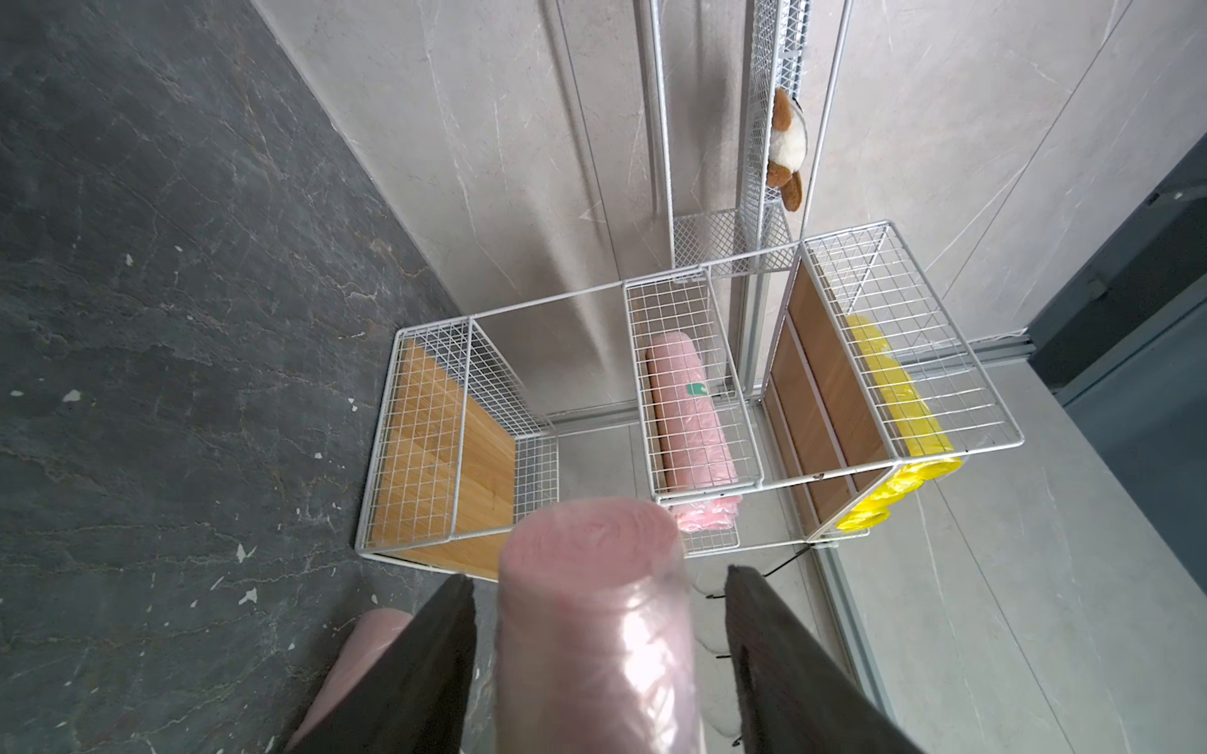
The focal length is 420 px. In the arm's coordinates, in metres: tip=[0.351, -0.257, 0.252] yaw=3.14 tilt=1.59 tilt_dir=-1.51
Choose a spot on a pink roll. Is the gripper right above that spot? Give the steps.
Pink roll: at (698, 462)
Where the gripper would land: left of the image
Offset right in the image ≈ 0.120 m
Offset up in the image ≈ 0.197 m
Image right, in the arm's axes = (cos(yaw), sin(yaw)) = (cos(3.14), sin(3.14)) = (-1.000, 0.002)
Image up, in the arm's axes = (-sin(yaw), cos(yaw)) = (-0.002, -1.000)
Move = offset right × image right + offset up × image up = 0.120 × (-1.000, 0.002) + 0.197 × (-0.002, -1.000) = (-0.120, -0.197) m
Target = tip + move = (0.351, -0.257) + (-0.120, -0.197) = (0.231, -0.454) m
Distance to move = √((-0.120)² + (-0.197)²) = 0.231 m
Lined up (within 0.02 m)? 0.231 ≥ 0.02, so no
